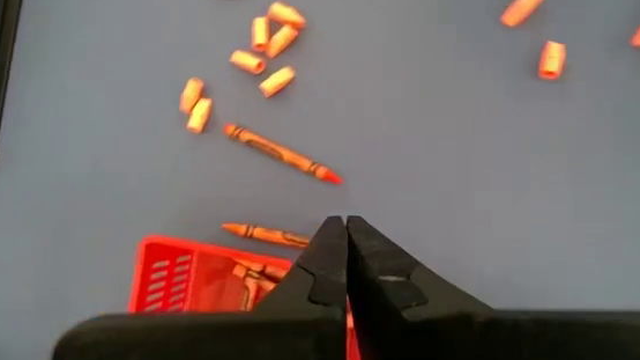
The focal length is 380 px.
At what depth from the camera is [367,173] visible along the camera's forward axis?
263mm

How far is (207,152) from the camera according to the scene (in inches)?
10.73

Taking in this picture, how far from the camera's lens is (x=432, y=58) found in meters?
0.26

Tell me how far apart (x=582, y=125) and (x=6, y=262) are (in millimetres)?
433

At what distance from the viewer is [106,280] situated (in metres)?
0.28

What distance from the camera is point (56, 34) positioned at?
11.07 inches

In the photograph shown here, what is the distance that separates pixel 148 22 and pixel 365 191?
203 mm

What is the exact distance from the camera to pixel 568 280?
25.3cm

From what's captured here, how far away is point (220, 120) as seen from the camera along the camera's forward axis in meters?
0.27

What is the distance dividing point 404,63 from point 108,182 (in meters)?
0.23

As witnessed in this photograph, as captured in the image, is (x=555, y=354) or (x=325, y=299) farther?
(x=325, y=299)

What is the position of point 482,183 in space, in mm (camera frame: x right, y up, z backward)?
(109, -2, -257)

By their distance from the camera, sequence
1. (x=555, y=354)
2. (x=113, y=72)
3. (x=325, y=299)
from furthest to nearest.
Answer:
1. (x=113, y=72)
2. (x=325, y=299)
3. (x=555, y=354)

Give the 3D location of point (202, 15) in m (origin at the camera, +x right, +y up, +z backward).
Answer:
(-0.086, 0.120, -0.272)

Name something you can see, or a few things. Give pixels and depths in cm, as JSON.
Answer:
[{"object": "red tray", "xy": [188, 280], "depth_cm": 27.0}, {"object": "bench", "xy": [424, 131], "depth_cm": 26.0}]

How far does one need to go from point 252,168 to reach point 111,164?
0.11 meters

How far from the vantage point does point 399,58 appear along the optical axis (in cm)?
26.1

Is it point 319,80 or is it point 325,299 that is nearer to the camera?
point 325,299
